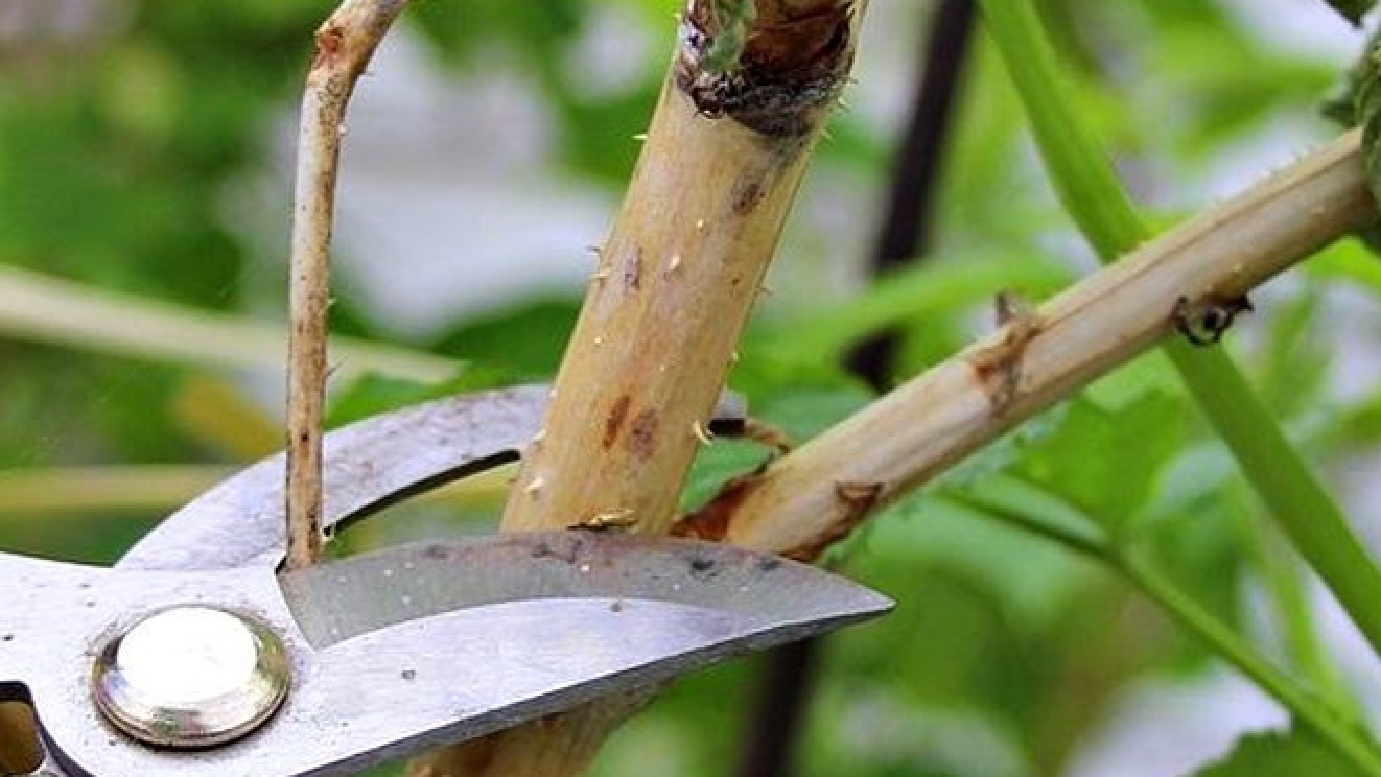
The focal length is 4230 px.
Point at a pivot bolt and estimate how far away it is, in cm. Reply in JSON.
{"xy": [189, 677], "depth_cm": 36.8}
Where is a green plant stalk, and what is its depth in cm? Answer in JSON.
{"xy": [1354, 569], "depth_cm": 42.2}
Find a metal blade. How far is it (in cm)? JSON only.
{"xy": [337, 646], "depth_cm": 37.2}
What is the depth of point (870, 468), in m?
0.39
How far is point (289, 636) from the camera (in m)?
0.37
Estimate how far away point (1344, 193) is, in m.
0.39
